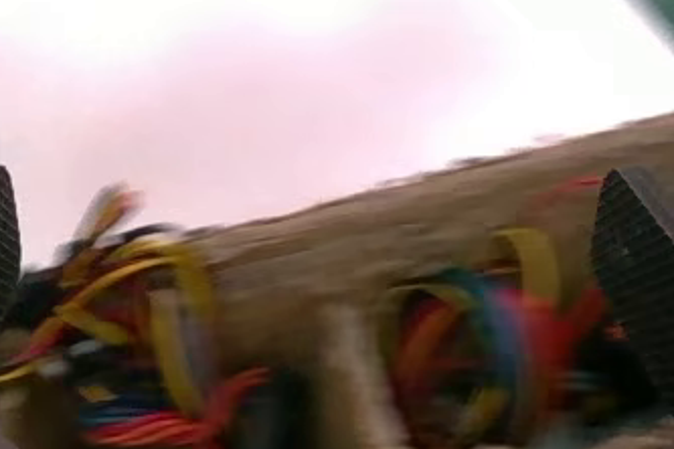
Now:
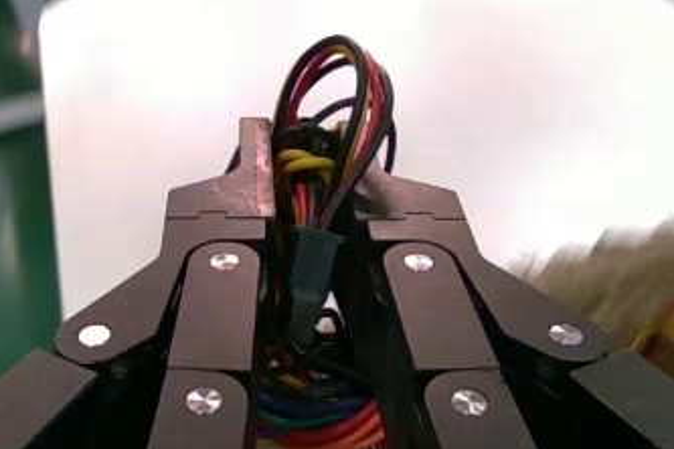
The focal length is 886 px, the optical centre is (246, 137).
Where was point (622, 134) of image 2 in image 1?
[522, 75]
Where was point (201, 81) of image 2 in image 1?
[128, 13]
